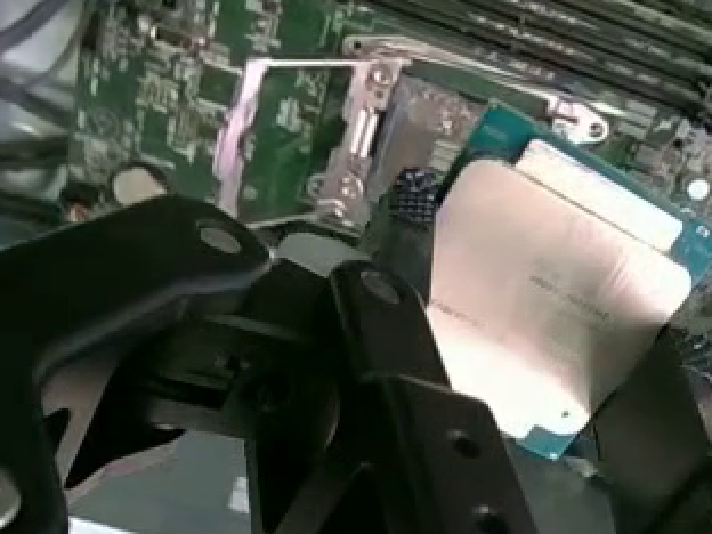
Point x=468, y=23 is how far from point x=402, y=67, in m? ~0.028 meters
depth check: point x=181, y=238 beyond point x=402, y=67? no
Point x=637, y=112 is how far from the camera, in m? ~0.337 meters
